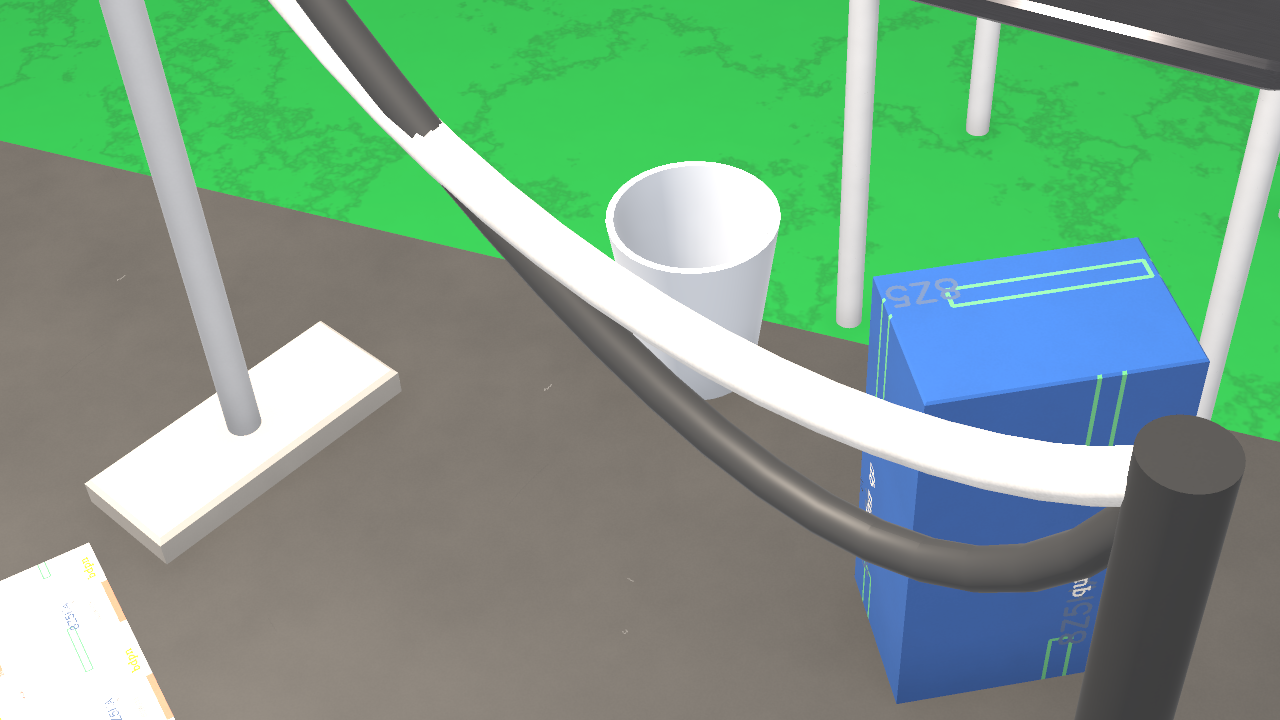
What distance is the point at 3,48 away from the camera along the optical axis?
7.900 ft

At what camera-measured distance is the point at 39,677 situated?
0.666m

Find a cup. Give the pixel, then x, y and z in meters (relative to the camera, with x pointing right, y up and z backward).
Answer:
(699, 235), at (0.025, 0.053, -0.758)

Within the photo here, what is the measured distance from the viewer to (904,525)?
1.914 feet

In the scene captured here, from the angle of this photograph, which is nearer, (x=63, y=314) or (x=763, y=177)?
(x=63, y=314)

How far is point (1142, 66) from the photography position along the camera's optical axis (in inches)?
89.00

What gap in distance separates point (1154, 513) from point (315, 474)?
17.33 inches

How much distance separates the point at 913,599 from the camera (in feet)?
1.963

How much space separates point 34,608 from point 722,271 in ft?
0.972

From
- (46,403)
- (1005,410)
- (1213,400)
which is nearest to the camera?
(1005,410)

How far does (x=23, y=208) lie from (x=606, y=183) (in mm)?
1306

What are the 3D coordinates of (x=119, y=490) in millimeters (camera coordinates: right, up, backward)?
(-208, -52, -712)

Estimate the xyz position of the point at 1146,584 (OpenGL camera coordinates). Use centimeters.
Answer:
(10.7, -4.8, -37.8)

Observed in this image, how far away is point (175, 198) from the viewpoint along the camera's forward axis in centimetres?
64.4

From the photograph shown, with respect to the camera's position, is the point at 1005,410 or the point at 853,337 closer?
the point at 1005,410

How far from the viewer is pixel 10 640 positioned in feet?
2.228

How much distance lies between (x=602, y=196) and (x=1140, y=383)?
1.606 meters

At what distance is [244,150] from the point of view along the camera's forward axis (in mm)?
2221
